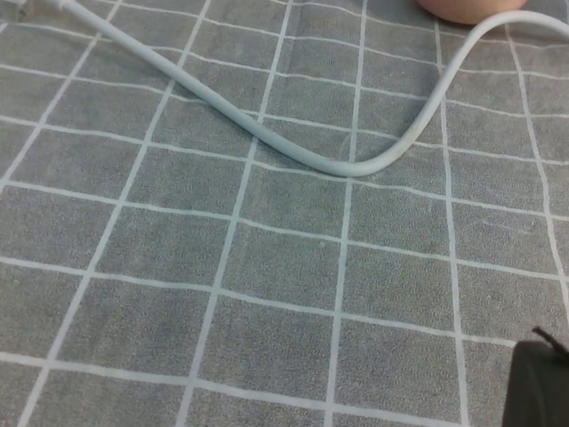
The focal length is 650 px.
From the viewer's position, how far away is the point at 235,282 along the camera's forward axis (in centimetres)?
23.9

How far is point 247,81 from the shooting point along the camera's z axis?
0.33 m

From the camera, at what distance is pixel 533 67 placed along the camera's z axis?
0.38 m

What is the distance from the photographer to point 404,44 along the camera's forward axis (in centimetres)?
38.2

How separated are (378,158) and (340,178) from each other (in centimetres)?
2.3

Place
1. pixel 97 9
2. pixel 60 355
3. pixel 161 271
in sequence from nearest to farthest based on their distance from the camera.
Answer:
pixel 60 355
pixel 161 271
pixel 97 9

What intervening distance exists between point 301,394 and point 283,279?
0.05 meters

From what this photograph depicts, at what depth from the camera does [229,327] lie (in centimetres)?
22.4

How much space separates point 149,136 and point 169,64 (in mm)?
50

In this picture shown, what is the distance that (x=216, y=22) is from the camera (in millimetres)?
368

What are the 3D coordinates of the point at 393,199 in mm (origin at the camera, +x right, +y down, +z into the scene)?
(48, -6, 285)

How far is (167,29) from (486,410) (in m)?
0.25

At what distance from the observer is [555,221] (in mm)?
291

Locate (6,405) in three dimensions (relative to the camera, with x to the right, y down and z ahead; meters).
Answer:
(-0.081, 0.056, 0.193)

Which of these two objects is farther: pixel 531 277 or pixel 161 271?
pixel 531 277

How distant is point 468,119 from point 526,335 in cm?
13.5

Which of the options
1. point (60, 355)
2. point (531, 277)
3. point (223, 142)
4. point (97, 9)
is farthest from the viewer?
point (97, 9)

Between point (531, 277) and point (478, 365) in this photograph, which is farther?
point (531, 277)

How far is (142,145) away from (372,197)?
0.335 ft

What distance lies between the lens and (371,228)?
0.27 metres

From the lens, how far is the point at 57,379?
20.1 cm

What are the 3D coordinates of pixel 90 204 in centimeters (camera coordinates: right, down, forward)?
(-7.5, -0.4, 25.6)

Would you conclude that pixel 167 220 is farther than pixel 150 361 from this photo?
Yes
